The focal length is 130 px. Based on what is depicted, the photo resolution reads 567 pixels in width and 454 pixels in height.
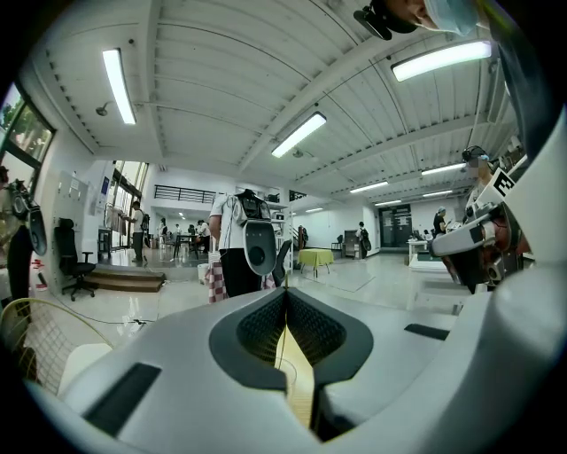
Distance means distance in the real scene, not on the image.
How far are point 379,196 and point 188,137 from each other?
7.435 meters

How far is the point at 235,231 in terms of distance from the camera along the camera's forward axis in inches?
44.30

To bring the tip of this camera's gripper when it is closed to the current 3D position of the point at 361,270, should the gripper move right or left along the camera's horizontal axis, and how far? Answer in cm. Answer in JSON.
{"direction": "right", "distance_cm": 236.8}

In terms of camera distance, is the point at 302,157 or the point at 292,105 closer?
the point at 292,105

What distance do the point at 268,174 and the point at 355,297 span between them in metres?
4.075

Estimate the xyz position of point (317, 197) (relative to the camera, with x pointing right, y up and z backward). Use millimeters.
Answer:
(1325, 1113, -5211)

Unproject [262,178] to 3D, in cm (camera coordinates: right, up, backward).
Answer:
(-69.6, 147.8, -409.6)

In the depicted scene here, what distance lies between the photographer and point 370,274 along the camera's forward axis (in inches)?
128.62

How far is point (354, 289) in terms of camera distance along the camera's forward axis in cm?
244.0

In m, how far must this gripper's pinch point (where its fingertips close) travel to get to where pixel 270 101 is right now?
2.479

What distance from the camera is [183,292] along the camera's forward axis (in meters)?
1.982

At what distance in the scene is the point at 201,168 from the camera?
118.75 inches

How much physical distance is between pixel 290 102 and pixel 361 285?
12.353 feet

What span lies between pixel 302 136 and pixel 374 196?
213.90 inches

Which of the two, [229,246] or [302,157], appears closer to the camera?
[229,246]

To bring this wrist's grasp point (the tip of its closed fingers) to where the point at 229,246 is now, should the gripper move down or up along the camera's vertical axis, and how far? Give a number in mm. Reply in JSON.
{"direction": "down", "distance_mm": 135}

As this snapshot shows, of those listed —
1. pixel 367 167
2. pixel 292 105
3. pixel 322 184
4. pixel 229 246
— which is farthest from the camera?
pixel 322 184

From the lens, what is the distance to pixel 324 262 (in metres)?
3.704

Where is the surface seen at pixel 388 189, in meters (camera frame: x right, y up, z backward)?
(4.480, 1.541, -4.817)

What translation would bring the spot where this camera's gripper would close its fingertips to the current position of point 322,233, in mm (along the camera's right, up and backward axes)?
(1760, -346, -5900)

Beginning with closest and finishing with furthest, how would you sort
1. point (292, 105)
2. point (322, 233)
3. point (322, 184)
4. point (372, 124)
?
point (292, 105) → point (372, 124) → point (322, 184) → point (322, 233)

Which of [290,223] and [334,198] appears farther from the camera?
[334,198]

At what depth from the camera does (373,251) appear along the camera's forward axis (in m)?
5.708

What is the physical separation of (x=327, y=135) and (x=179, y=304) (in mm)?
4054

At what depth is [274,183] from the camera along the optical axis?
432.0 cm

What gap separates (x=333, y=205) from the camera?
5.775 metres

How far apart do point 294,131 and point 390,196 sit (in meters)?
5.912
